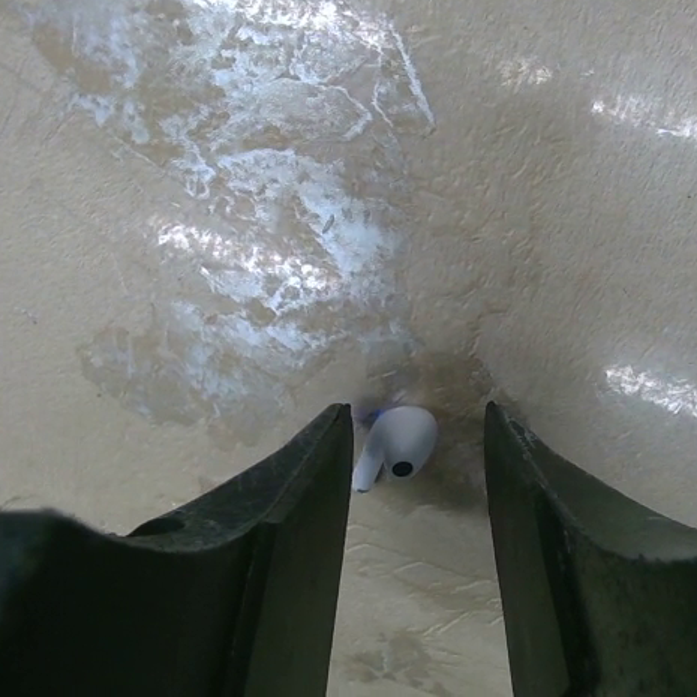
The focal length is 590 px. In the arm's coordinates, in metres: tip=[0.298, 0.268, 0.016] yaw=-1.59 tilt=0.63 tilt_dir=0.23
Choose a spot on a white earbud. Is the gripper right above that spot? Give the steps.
White earbud: pixel (402, 438)
Where the gripper would land: (420, 411)
Offset right in the image ≈ -0.004 m
Offset up in the image ≈ -0.007 m
Image right, in the arm's axes = (cos(yaw), sin(yaw)) = (cos(-1.59), sin(-1.59)) = (-0.019, -1.000)
Image up, in the arm's axes = (-sin(yaw), cos(yaw)) = (1.000, -0.019)
Move = offset right × image right + offset up × image up = -0.004 × (-0.019, -1.000) + (-0.007) × (1.000, -0.019) = (-0.007, 0.004) m
Target = tip + move = (0.298, 0.268) + (-0.007, 0.004) = (0.291, 0.272) m
Length of the move = √((-0.007)² + 0.004²) = 0.008 m
Lined up (within 0.02 m)? 0.008 < 0.02, so yes
